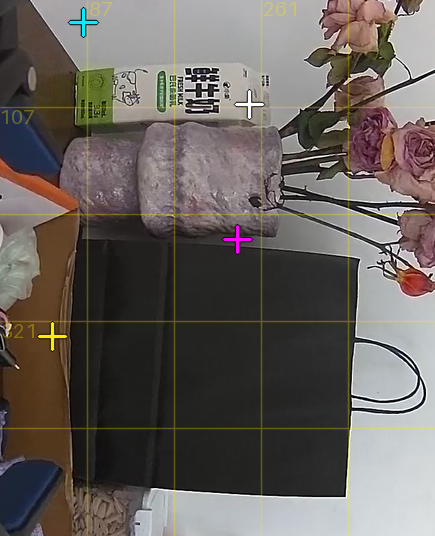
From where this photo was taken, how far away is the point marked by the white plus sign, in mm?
498

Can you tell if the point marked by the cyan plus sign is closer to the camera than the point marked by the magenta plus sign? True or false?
False.

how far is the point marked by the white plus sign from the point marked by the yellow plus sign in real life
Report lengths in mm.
340

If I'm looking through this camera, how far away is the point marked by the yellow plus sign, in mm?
337

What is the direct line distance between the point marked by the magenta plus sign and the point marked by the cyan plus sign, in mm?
446

